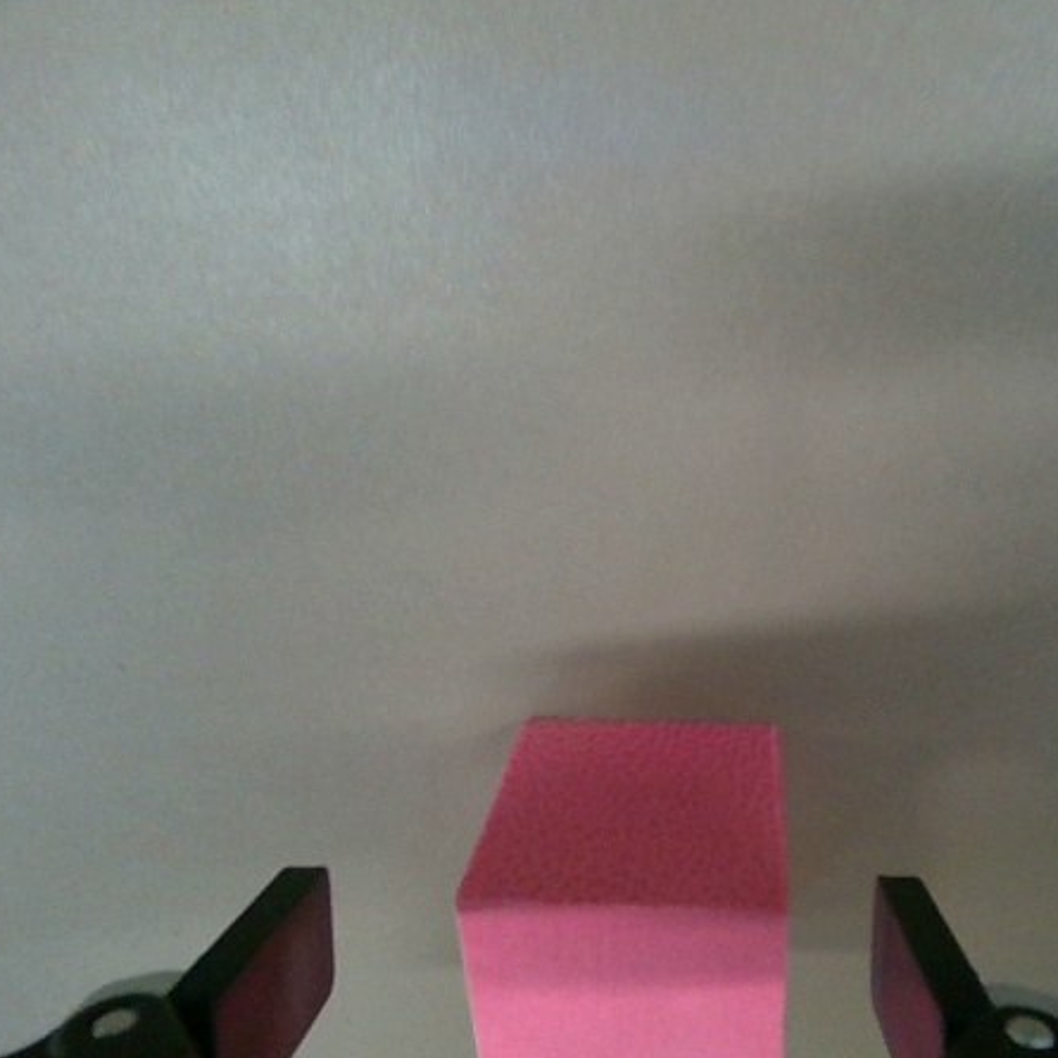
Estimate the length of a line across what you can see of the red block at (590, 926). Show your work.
Actual size ~ 6.0 cm
Endpoints: (457, 926), (788, 926)
Size in pixels = 788 - 457 = 331 px
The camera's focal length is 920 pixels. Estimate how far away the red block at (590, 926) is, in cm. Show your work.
Distance from the camera = focal length * actual size / size in pixels = 920 * 6.0 / 331 = 16.7 cm
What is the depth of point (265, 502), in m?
0.204
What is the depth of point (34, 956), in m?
0.261
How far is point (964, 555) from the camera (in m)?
0.196
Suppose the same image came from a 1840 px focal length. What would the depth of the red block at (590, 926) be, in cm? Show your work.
Distance from the camera = focal length * actual size / size in pixels = 1840 * 6.0 / 331 = 33.4 cm
